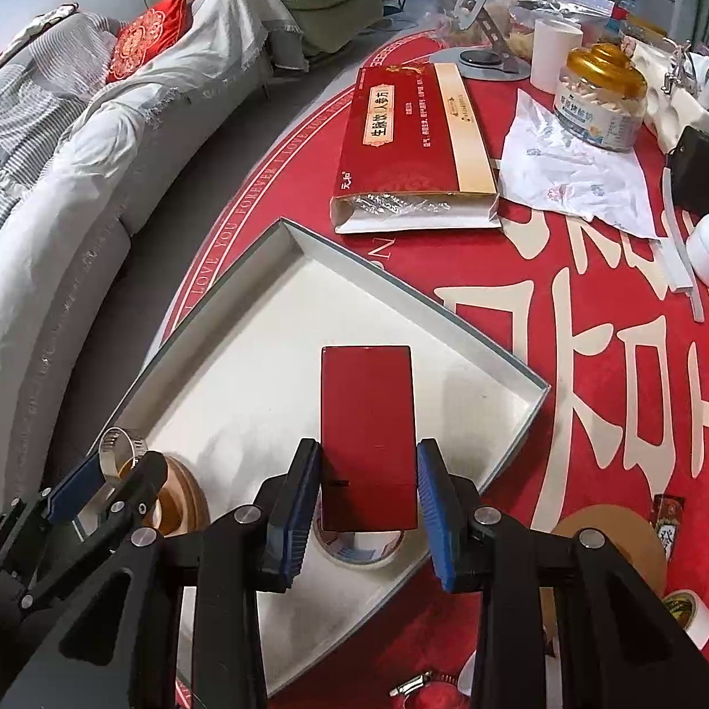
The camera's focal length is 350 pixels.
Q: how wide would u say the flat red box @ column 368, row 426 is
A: around 3.3cm
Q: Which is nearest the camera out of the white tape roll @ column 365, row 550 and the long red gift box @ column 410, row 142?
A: the white tape roll
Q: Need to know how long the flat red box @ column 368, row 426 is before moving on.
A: around 6.6cm
